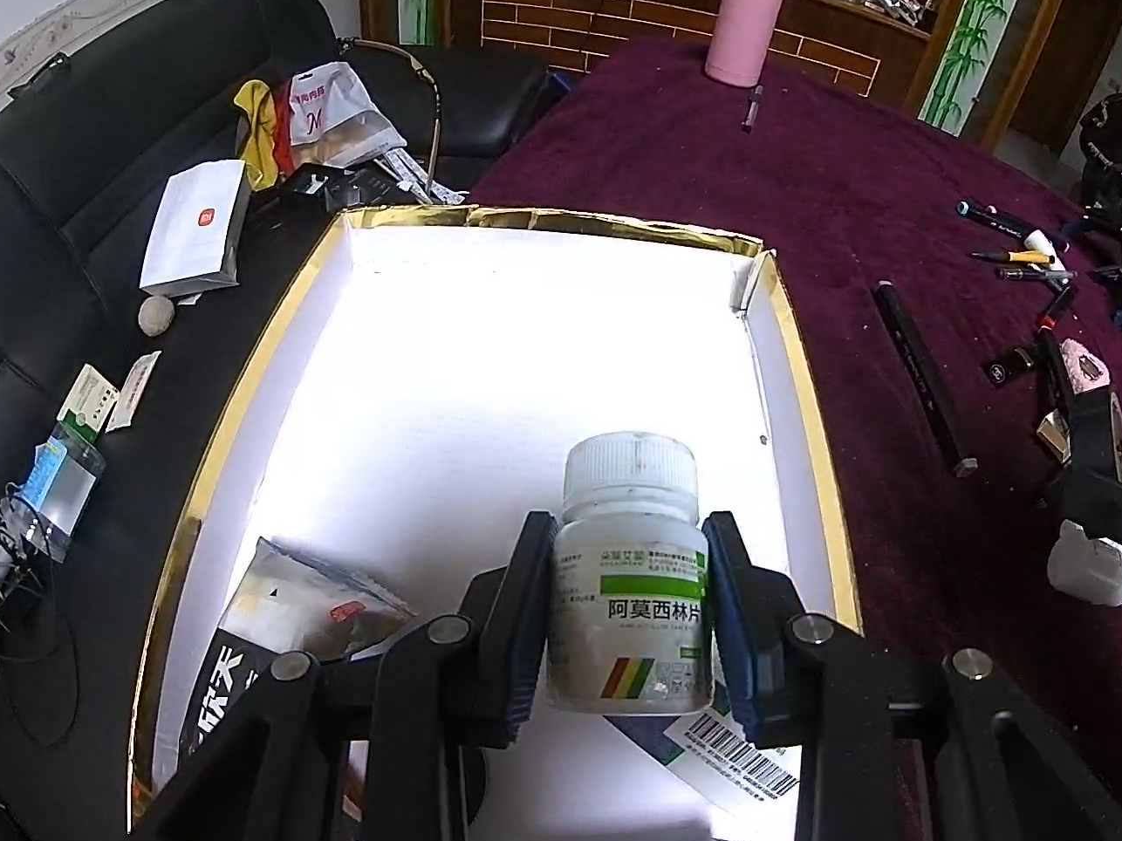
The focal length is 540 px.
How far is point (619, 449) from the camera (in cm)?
11.0
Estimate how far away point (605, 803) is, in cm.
14.0
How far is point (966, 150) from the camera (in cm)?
61.3
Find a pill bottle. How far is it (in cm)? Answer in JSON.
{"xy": [630, 632], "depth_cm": 9.0}
